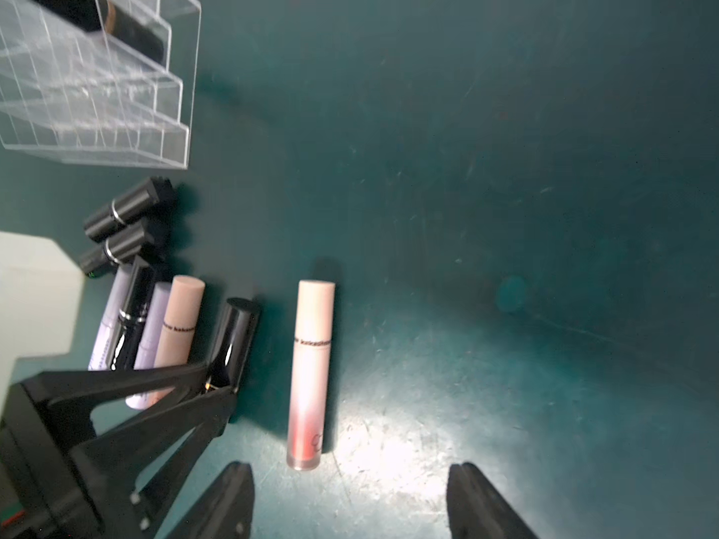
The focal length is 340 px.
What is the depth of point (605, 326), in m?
0.14
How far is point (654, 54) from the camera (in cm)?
12.8
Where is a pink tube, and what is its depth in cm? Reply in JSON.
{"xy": [317, 292], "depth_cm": 17.5}
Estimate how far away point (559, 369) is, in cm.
14.3
